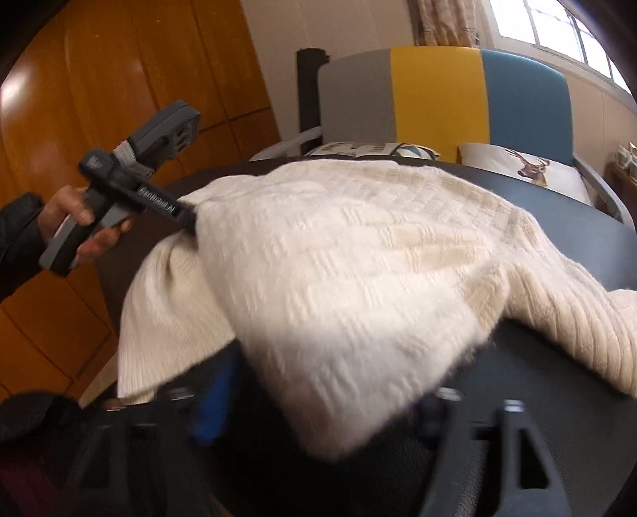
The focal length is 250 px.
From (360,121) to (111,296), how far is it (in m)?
1.053

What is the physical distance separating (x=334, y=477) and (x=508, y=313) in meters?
0.153

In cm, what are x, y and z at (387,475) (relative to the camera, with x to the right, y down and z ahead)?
(3.8, 10.1, 8.8)

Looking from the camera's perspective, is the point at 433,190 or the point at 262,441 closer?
the point at 262,441

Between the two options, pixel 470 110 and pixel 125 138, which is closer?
pixel 470 110

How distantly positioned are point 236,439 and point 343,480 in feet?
0.229

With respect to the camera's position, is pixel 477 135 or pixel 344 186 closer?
pixel 344 186

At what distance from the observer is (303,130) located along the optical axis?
3.699 ft

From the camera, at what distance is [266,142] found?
1.388 meters

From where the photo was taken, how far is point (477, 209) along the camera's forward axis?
0.220 m

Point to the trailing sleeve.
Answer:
[565,313]

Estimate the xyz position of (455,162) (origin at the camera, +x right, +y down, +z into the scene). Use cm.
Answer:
(54.0, -43.0, 73.5)

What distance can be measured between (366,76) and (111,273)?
3.642ft

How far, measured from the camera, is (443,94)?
2.005ft

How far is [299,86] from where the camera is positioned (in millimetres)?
988

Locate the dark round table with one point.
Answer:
(577, 398)

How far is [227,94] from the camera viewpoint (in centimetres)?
103.4

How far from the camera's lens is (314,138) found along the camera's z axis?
3.317 feet

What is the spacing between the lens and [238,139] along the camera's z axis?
121.6cm
